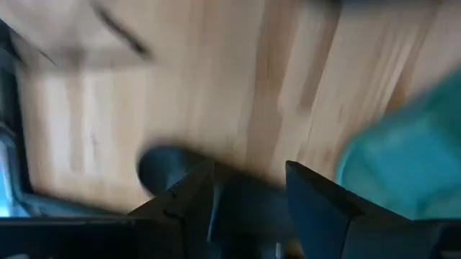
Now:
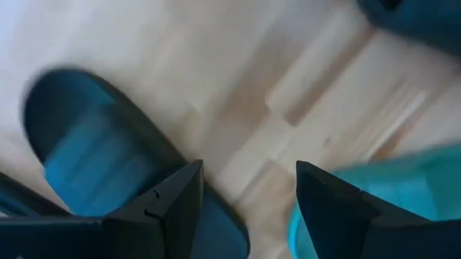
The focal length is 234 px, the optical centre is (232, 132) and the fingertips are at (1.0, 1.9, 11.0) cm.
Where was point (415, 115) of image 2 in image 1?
[413, 56]
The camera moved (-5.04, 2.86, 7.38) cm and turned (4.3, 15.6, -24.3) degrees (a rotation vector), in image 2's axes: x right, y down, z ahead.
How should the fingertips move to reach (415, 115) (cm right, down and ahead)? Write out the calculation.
In image 1: (413, 56)
Lens distortion: small
With the camera's turn undone = (413, 56) rotated by (-4.3, -15.6, 24.3) degrees = (336, 140)
Disparity in x = 336 - 415 = -79 px
Pixels from centre = 336 - 232 = 104 px
Depth = (focal length * move right - pixels from centre * move ahead) / disparity = (234 * (-5.04) - 104 * 7.38) / (-79) = (-1179.36 - 767.52) / (-79) = -1946.88 / (-79) = 24.6 cm
Right of the camera ≈ 19.5 cm
Down from the camera ≈ -1.8 cm
From the fingertips = (right, down, depth) - fingertips = (19.5, -1.8, 24.6) - (1.0, 1.9, 11.0) = (18.5, -3.7, 13.6) cm
Between the fingers? no
